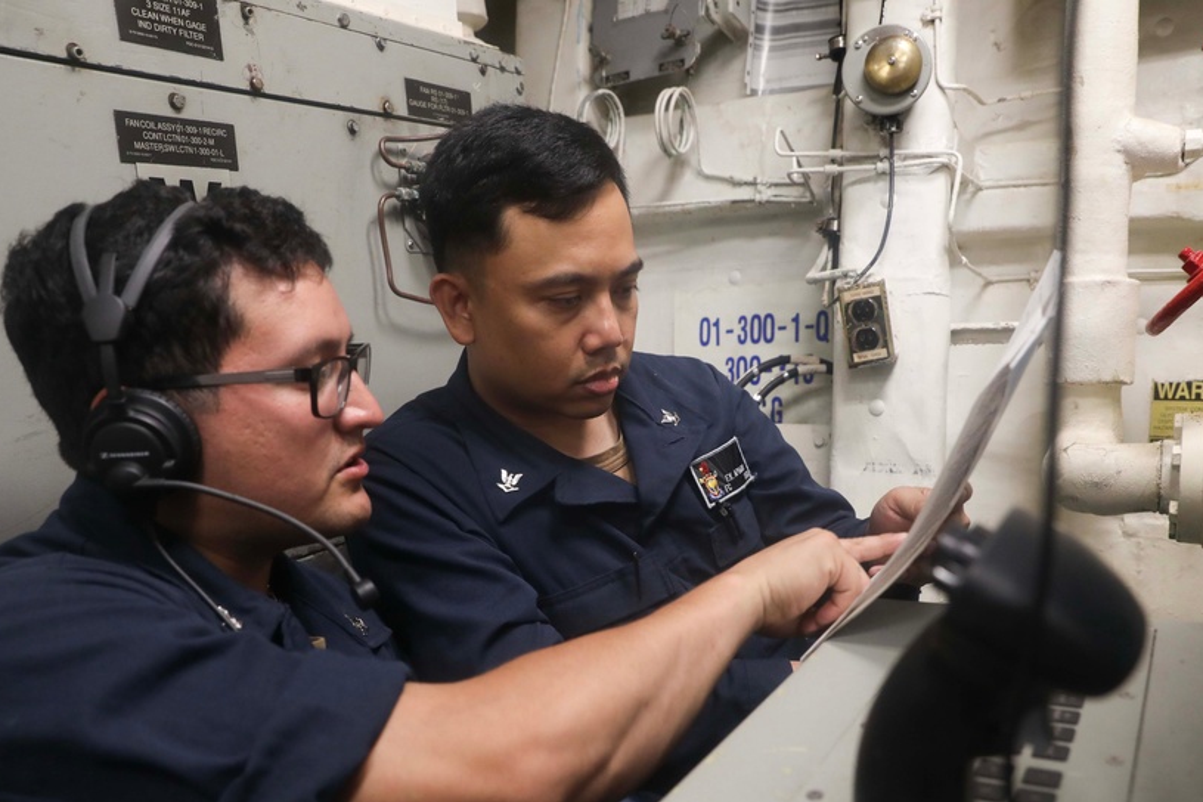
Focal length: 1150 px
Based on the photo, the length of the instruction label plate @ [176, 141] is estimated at 10.6 cm.
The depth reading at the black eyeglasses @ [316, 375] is 75.4 cm.
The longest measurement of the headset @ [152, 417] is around 25.3 cm.
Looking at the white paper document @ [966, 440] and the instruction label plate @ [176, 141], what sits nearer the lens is the white paper document.
